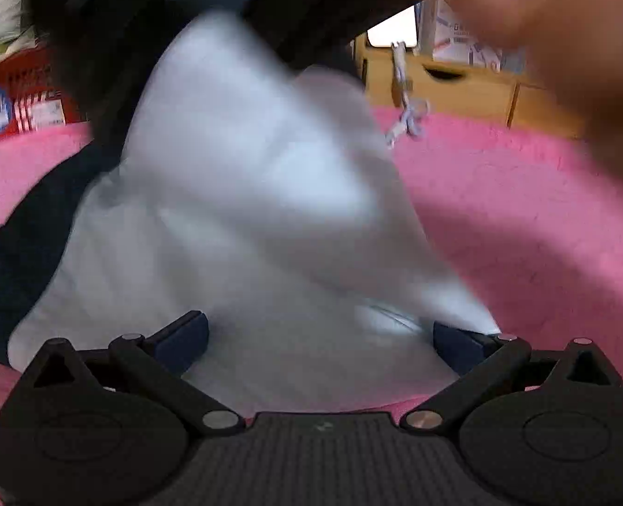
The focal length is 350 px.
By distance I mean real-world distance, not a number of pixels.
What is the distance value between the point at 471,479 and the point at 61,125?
51.6 centimetres

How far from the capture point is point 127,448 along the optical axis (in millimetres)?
49

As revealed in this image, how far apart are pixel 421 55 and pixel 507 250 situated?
0.31 m

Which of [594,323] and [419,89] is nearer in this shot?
[594,323]

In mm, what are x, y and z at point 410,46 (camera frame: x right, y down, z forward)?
(131, -275, 394)

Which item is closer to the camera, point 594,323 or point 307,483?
point 307,483

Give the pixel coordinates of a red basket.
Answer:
(14, 106)

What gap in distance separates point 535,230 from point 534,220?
0.056 feet

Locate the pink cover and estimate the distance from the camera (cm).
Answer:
(534, 236), 23.1 cm

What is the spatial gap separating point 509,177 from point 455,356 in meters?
0.27

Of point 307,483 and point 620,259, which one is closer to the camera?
point 307,483

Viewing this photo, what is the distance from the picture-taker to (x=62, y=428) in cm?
4.9

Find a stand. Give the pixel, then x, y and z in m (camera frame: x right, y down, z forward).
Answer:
(395, 32), at (0.108, -0.290, 0.385)

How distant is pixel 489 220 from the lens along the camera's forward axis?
244mm

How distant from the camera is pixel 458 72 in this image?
0.40 m

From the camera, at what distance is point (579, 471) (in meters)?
0.04

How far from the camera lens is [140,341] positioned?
0.312 ft

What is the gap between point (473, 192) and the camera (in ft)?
0.91

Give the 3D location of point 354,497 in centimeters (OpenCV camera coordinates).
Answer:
(0.6, 3.7, 4.3)

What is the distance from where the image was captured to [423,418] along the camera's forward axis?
0.06 meters
